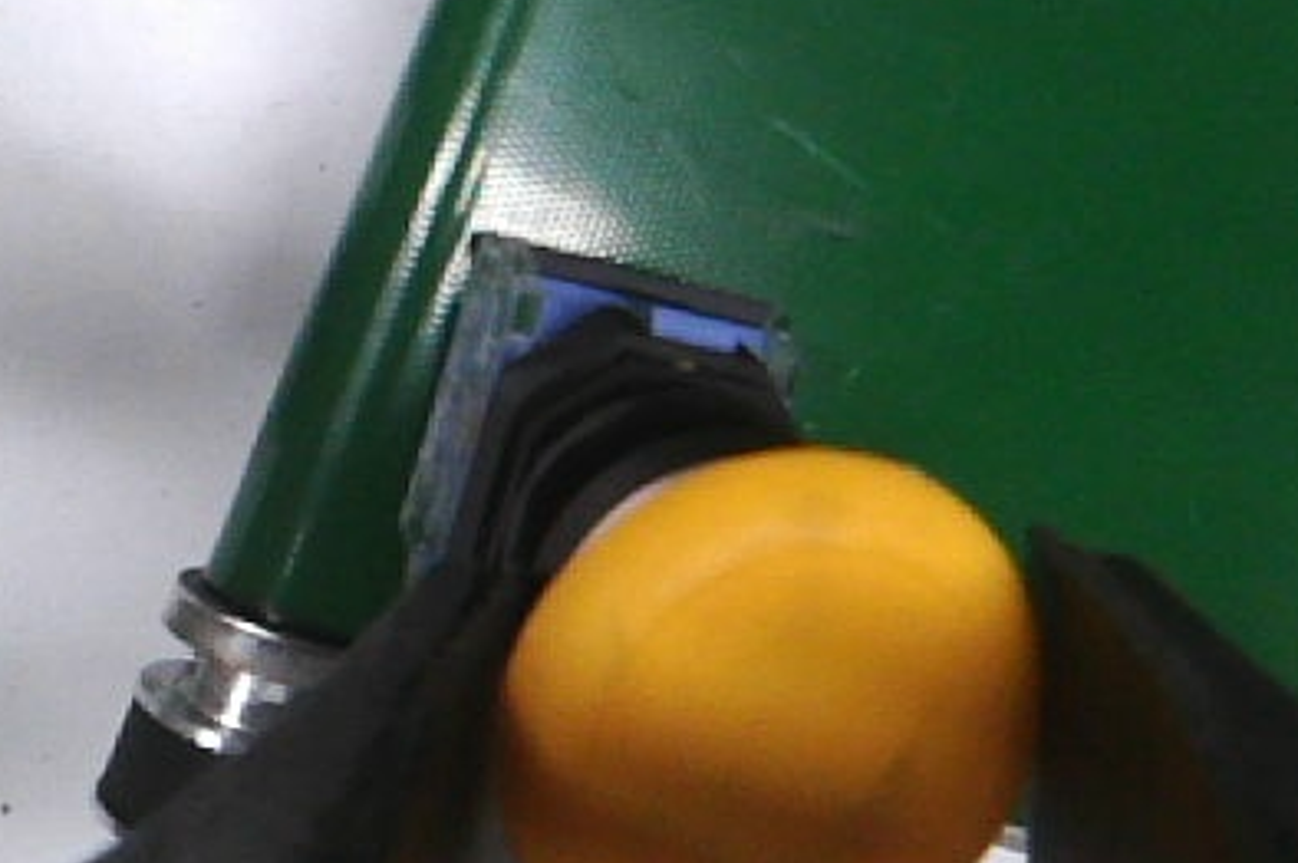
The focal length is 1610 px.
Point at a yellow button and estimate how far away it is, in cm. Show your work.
Location: (772, 690)
Edge pixels: (505, 716), (1032, 716)
Span in the image = 1032 - 505 = 527 px
True span: about 3.7 cm
Depth = focal length * true span / span in the image = 1610 * 3.7 / 527 = 11.3 cm
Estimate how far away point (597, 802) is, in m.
0.107
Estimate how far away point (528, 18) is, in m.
0.173
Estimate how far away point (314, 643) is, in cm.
16.9
